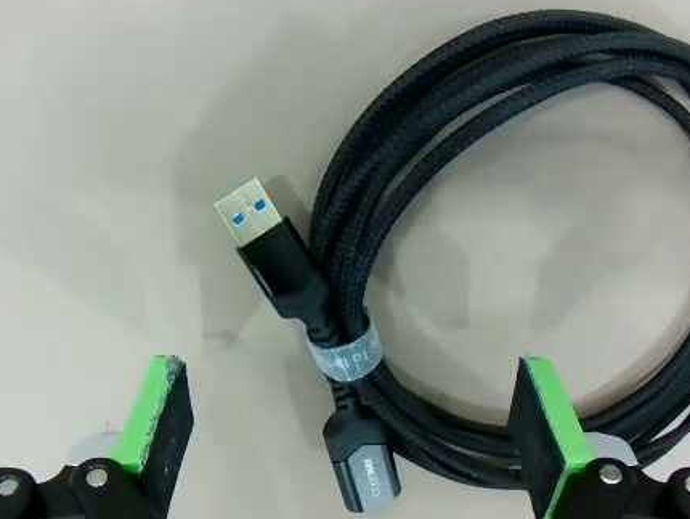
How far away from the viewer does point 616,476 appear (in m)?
0.10

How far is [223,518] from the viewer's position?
7.54 inches

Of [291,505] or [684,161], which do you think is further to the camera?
[291,505]

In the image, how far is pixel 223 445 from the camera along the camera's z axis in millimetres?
179

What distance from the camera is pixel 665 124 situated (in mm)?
143

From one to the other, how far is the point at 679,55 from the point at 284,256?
11.0 centimetres

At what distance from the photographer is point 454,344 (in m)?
0.17

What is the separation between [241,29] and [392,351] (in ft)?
0.32

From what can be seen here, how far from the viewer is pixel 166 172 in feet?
0.48

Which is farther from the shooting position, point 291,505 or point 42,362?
point 291,505

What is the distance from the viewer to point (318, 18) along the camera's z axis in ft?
0.43

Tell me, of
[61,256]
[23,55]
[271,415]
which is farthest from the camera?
[271,415]

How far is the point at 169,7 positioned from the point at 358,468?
0.440 feet

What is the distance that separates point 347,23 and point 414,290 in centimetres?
7.3

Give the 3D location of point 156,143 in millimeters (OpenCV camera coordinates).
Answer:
(-49, -30, 143)

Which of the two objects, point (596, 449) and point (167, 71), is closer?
point (596, 449)

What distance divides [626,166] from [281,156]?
0.09m

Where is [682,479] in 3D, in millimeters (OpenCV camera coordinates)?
(65, 43, 94)

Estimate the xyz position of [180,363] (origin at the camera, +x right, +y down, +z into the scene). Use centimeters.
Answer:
(-4.0, 2.6, 13.6)

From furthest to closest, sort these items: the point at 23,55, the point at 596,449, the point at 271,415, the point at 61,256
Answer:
the point at 271,415, the point at 61,256, the point at 23,55, the point at 596,449

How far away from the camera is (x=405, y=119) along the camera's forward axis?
5.09 inches

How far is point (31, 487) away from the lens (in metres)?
0.09

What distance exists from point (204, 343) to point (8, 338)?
0.07m
